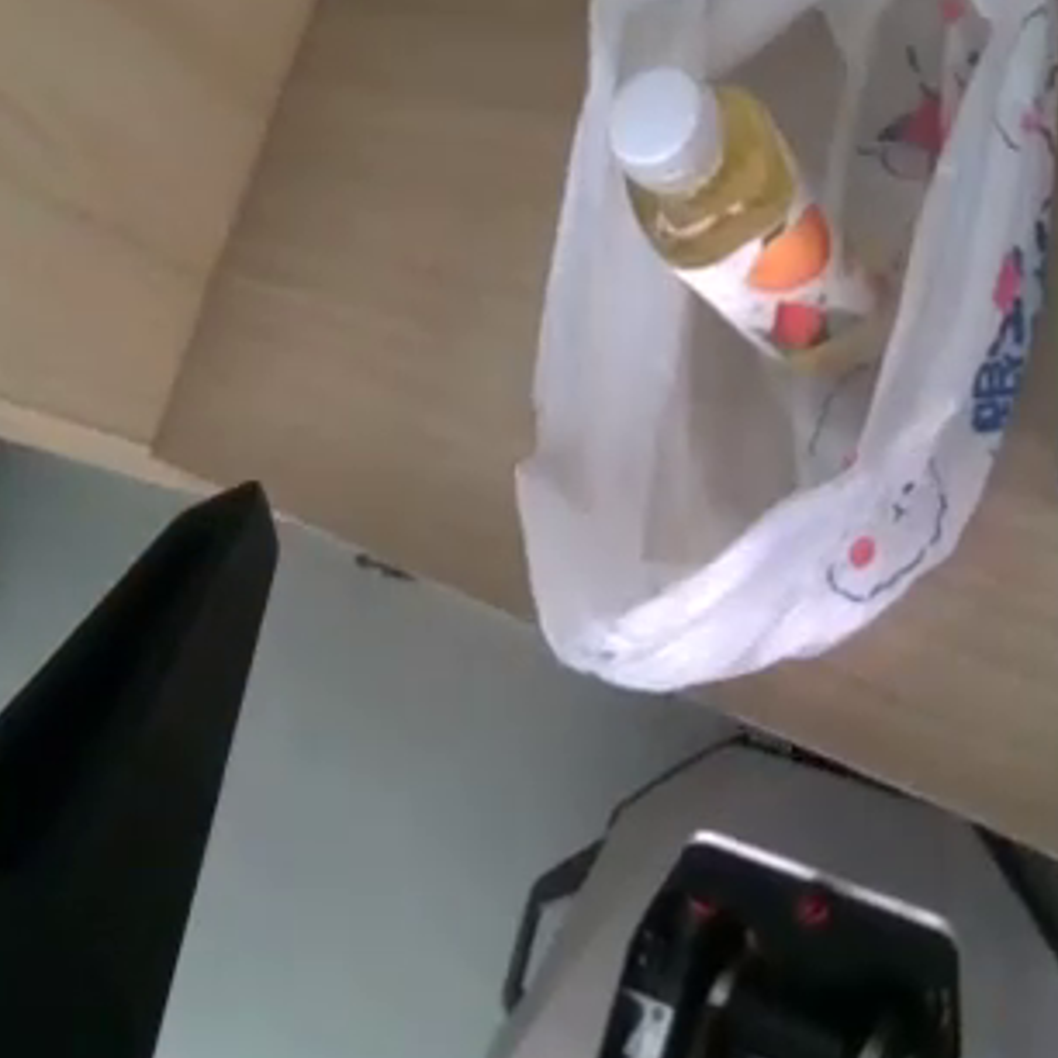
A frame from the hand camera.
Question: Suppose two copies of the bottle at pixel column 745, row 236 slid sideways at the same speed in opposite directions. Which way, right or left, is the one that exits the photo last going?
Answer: left

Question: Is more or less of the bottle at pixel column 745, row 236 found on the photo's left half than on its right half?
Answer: less

